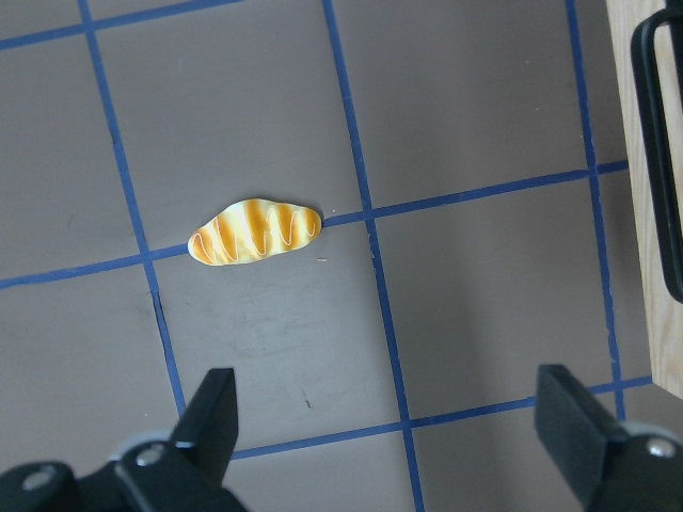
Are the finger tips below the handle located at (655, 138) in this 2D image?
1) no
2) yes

2

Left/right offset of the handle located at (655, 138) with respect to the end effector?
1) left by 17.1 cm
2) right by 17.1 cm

2

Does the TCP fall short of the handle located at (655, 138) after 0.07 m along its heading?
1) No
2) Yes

2

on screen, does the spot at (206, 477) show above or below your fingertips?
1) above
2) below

2

